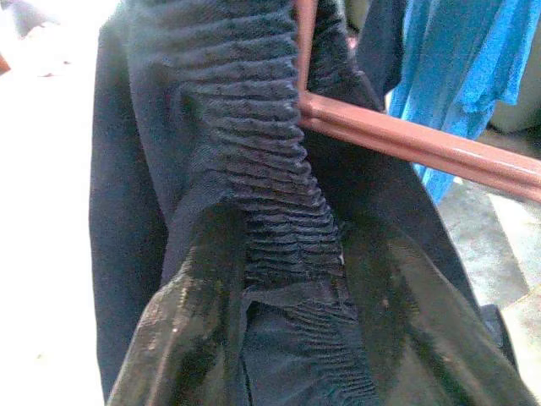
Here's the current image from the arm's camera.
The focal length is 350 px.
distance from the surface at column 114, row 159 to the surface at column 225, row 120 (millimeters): 51
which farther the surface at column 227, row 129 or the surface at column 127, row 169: surface at column 127, row 169
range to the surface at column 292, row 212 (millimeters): 91
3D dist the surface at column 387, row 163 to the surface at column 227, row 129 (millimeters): 47
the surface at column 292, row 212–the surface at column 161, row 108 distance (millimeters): 46
